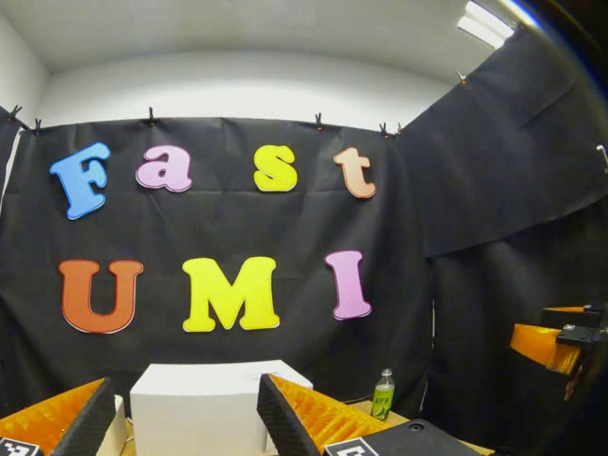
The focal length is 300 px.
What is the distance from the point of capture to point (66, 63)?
147.3cm

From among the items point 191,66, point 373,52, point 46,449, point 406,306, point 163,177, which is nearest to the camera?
point 46,449

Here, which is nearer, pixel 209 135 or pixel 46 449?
pixel 46 449

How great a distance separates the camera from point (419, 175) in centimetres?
131.7

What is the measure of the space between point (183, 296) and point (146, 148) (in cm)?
68.3

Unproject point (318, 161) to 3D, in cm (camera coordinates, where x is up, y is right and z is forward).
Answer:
(32.2, 7.8, 127.3)

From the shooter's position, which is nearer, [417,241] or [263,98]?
[417,241]

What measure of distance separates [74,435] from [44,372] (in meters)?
1.005

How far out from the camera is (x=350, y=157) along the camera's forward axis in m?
1.325

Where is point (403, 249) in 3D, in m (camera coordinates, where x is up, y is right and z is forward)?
(-0.090, 0.438, 1.237)

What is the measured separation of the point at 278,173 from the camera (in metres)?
1.189

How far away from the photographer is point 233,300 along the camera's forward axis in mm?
956

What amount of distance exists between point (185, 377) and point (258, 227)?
2.143ft

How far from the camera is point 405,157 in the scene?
139.9 centimetres

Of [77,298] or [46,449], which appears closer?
[46,449]

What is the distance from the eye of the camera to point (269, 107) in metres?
1.826

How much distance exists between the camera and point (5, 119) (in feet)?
2.108

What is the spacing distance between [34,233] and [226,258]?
0.715m

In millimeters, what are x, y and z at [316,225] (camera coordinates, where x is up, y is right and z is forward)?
(10, 48, 1152)

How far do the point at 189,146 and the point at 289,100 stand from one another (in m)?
1.090

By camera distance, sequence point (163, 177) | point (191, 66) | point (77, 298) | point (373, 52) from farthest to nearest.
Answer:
point (373, 52) → point (191, 66) → point (163, 177) → point (77, 298)

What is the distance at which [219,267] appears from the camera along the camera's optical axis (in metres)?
0.980

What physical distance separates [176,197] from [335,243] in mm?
634
